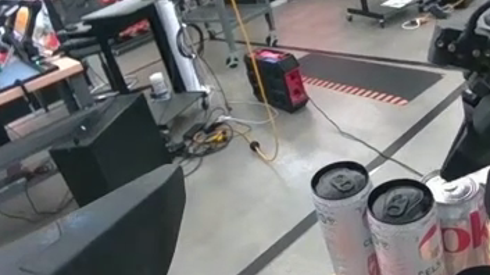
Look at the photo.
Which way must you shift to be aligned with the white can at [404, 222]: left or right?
right

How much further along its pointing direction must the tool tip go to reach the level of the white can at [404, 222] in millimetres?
199 mm

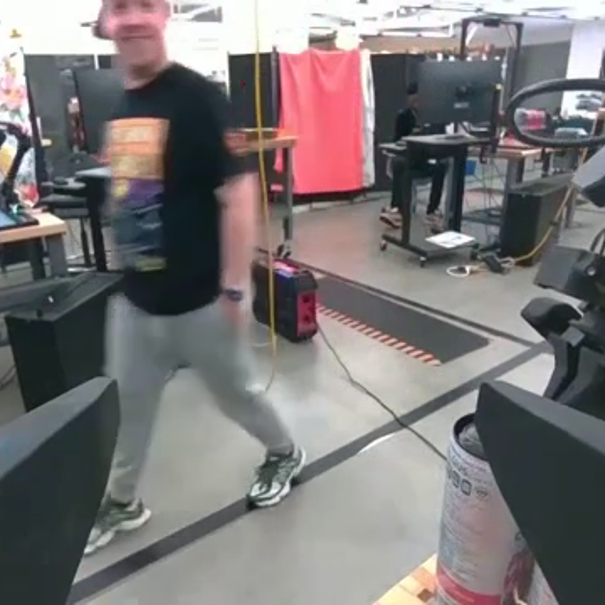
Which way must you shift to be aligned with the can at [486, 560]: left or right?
right

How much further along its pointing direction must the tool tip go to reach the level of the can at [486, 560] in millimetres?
176 mm

